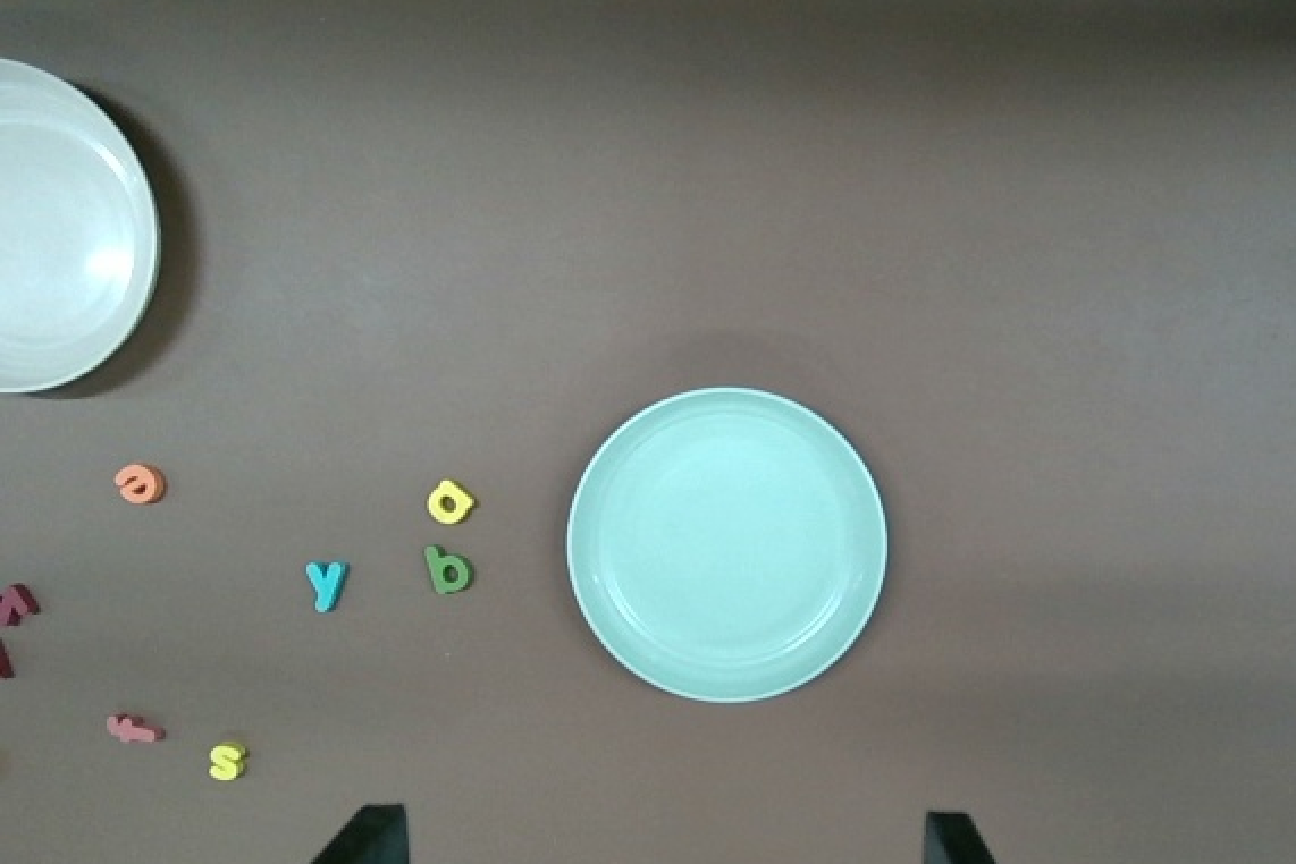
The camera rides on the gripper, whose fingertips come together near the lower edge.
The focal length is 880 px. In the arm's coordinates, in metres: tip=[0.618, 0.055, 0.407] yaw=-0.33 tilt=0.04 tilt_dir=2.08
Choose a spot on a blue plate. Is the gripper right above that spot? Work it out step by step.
Blue plate: pixel (729, 529)
Spot straight below the gripper: (730, 549)
Gap right in the picture ~ 0.000 m
Gap up in the picture ~ 0.013 m
Picture right, in the arm's axes = (cos(yaw), sin(yaw)) = (cos(-0.33), sin(-0.33)) = (0.946, -0.324)
Picture up, in the arm's axes = (-sin(yaw), cos(yaw)) = (0.324, 0.946)
Move = gap right * picture right + gap up * picture up = 0.000 * (0.946, -0.324) + 0.013 * (0.324, 0.946) = (0.004, 0.012) m
Goal = tip + move = (0.618, 0.055) + (0.004, 0.012) = (0.622, 0.067) m
Distance to move = sqrt(0.004**2 + 0.012**2) = 0.013 m
Lined up (within 0.02 m)? 0.013 < 0.02, so yes
